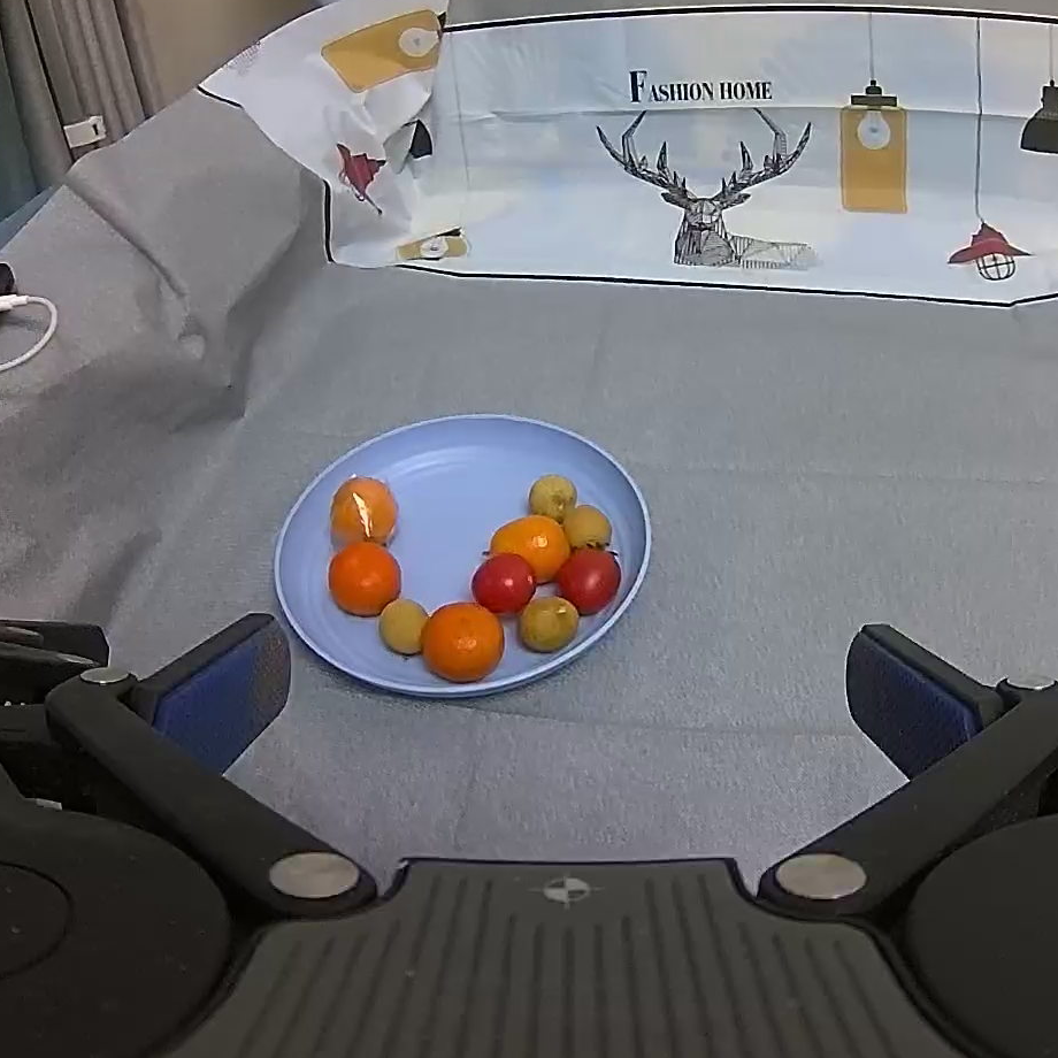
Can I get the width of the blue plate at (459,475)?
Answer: approx. 19.4 cm
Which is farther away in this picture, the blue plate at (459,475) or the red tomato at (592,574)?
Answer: the blue plate
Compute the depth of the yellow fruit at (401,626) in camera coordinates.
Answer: approx. 40.0 cm
